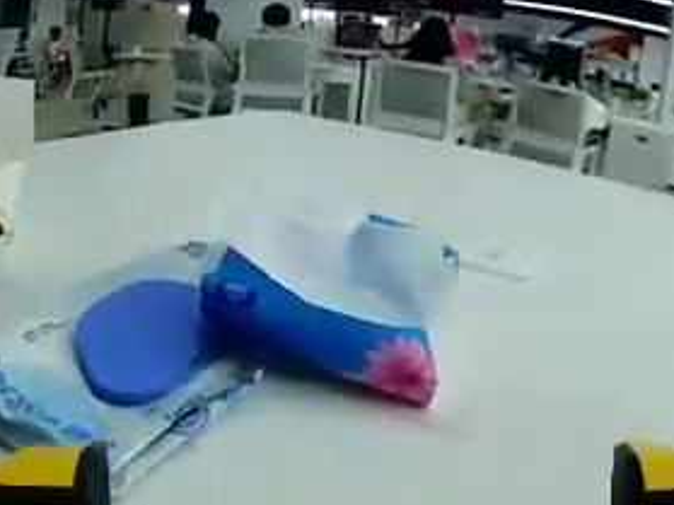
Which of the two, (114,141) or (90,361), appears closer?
(90,361)

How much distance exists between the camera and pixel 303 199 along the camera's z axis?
573mm

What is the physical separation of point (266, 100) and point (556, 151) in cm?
182.6

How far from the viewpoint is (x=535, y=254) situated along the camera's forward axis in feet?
1.562

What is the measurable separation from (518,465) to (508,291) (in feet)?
0.653

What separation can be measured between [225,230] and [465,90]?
2393 mm

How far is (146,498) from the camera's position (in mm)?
184

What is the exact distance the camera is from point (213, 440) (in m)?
0.224

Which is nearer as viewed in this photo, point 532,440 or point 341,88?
point 532,440

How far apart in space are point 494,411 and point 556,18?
5387 millimetres

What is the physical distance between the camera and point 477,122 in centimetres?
267.0

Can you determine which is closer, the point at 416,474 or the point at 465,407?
the point at 416,474

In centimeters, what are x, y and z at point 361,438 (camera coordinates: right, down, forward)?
(1.1, 9.0, 23.6)

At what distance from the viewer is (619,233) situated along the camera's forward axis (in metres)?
0.565

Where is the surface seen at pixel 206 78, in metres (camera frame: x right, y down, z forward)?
(-0.865, -1.138, 3.157)

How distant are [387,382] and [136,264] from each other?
191 millimetres

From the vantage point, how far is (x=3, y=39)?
85.57 inches

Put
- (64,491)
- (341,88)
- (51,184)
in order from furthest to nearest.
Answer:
(341,88) > (51,184) > (64,491)

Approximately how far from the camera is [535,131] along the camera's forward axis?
2640mm

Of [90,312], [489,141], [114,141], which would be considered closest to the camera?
[90,312]

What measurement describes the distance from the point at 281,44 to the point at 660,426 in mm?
3207

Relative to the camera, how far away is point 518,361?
305 millimetres

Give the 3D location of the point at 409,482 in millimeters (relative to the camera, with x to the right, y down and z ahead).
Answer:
(32, 103, 210)
